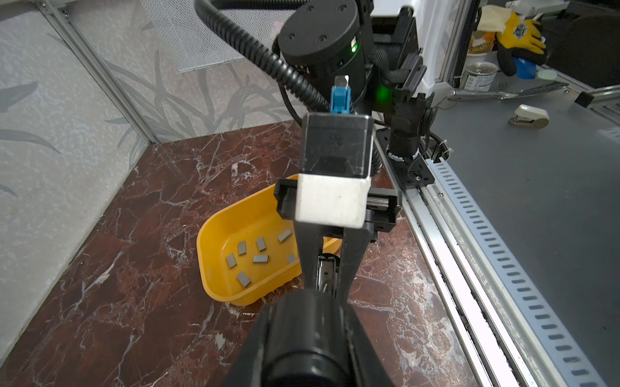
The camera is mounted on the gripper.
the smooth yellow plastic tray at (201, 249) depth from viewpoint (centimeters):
36.0
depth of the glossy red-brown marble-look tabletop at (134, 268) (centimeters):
43.2
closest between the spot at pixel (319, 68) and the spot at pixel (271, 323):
spot at pixel (271, 323)
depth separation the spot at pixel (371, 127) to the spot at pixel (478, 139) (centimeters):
42.9
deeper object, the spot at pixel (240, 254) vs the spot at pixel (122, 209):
spot at pixel (122, 209)
